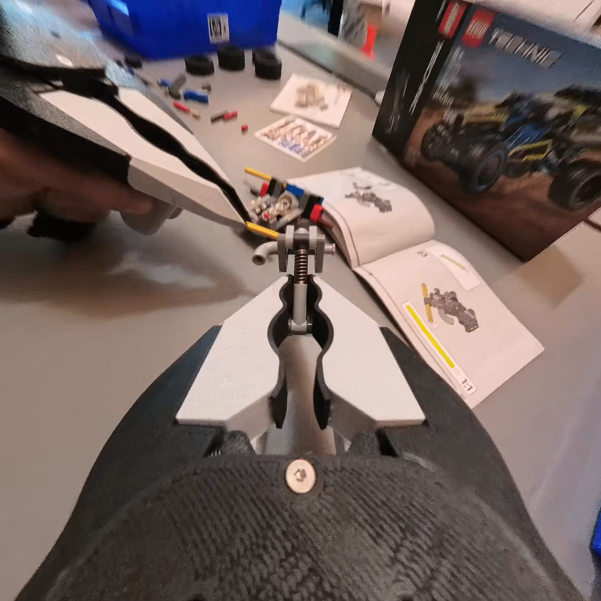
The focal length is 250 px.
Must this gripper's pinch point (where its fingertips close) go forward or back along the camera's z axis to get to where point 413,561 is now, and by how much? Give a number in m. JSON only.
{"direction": "back", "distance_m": 0.113}

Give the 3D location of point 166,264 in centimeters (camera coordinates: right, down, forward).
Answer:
(-10.8, -2.9, 20.2)

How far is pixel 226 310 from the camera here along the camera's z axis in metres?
0.19

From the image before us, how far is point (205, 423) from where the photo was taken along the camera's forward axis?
0.207 feet

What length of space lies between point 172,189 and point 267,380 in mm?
119

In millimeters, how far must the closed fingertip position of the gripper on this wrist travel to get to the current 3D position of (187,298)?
93

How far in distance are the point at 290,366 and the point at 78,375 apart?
128mm

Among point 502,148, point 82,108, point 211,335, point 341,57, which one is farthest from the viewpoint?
point 341,57

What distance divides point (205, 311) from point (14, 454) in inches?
4.62

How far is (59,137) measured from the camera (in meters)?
0.11

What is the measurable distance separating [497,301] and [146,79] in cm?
51.6

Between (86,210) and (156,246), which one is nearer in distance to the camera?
(86,210)

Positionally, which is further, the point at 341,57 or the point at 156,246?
the point at 341,57

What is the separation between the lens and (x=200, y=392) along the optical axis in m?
0.07

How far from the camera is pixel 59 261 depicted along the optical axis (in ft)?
0.62

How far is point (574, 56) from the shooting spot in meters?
0.18

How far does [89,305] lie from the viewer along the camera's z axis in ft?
0.57

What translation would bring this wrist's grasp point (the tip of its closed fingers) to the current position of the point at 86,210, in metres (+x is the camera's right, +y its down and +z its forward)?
(-0.143, -0.046, 0.017)

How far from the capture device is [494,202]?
25.9 cm

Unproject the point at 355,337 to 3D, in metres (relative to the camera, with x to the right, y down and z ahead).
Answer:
(0.019, 0.013, 0.089)

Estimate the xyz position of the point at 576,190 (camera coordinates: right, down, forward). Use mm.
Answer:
(227, -91, 208)

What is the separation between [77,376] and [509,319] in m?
0.32

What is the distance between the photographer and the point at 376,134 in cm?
35.1

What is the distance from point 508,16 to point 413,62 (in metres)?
0.09

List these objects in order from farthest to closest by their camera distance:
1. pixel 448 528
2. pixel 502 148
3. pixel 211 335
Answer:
pixel 502 148 > pixel 211 335 > pixel 448 528

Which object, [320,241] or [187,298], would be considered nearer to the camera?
[320,241]

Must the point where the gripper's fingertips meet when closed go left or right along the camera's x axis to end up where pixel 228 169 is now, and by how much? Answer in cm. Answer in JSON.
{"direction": "left", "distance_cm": 7.9}
